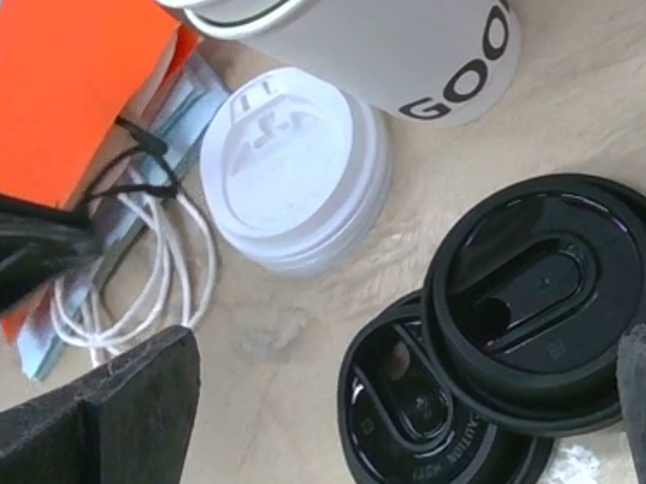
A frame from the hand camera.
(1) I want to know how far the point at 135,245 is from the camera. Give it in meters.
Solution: About 0.432 m
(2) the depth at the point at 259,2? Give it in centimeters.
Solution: About 21.6 cm
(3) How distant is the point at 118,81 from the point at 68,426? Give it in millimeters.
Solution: About 354 mm
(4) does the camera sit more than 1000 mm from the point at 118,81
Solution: No
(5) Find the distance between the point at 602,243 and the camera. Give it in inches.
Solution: About 8.7 in
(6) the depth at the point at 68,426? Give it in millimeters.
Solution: About 98 mm
